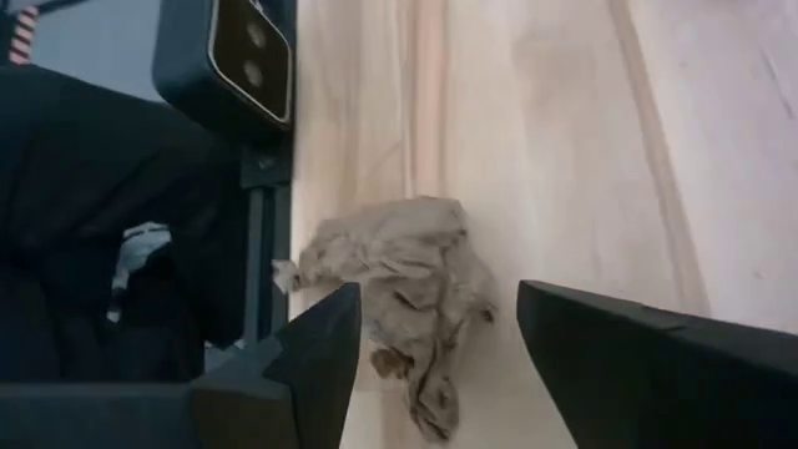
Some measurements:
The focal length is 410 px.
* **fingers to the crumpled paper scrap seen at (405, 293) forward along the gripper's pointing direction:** 0.8 cm
